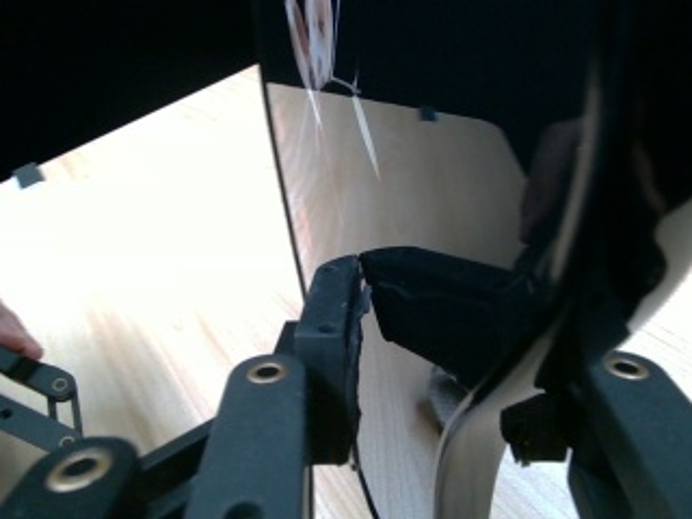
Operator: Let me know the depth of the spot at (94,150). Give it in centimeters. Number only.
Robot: 47.6
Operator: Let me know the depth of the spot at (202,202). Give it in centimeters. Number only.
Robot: 36.9
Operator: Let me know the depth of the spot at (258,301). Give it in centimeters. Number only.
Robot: 28.1
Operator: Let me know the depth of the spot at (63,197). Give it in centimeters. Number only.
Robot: 42.0
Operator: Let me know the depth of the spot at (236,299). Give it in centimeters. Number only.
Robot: 28.6
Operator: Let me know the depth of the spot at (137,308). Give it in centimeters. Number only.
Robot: 30.0
